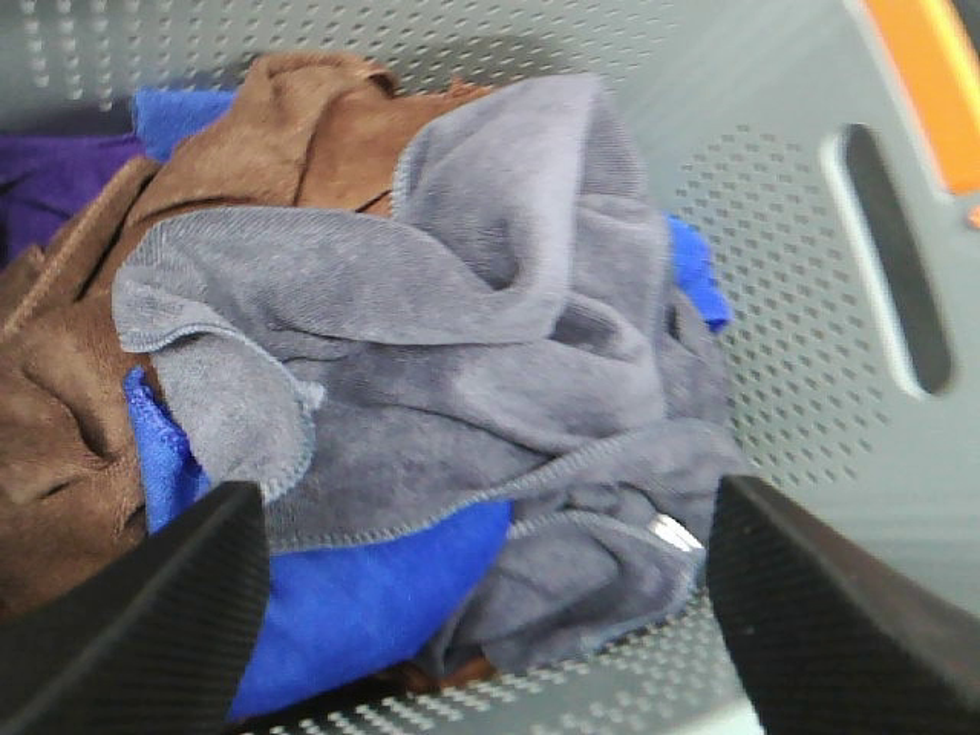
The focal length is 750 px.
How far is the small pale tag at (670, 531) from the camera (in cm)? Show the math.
True size ~ 2.1 cm
Opposite edges: (654, 519), (694, 549)
Size in the image = sqrt((694 - 654)**2 + (549 - 519)**2) = 50 px
Depth = focal length * true size / size in the image = 750 * 2.1 / 50 = 31.5 cm
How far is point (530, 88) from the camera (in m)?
0.296
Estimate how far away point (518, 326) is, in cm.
25.2
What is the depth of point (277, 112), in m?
0.284
